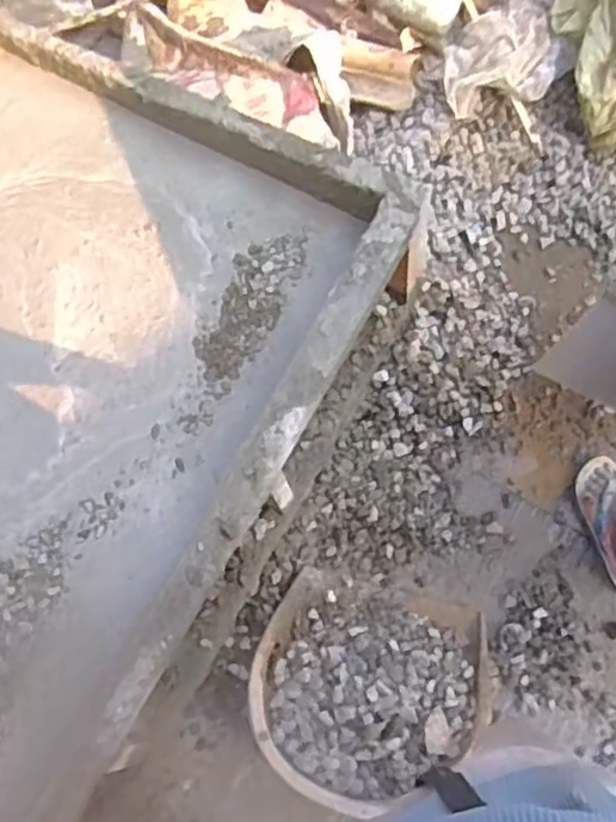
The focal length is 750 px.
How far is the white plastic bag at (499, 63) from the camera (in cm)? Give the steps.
Endpoints: (451, 111), (568, 42)
True size ≈ 28.3 cm
Size in pixels = √((568 − 451)² + (111 − 42)²) = 136 px
Distance from the camera = focal length × true size / size in pixels = 750 × 28.3 / 136 = 156.1 cm
